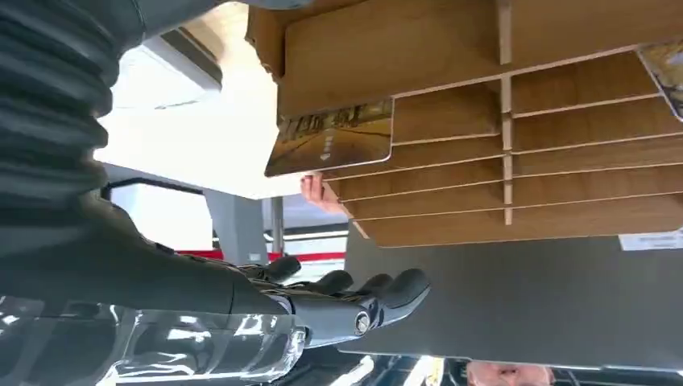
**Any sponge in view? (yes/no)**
No.

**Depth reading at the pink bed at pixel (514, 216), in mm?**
Pink bed not found.

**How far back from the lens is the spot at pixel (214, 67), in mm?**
Around 242 mm.

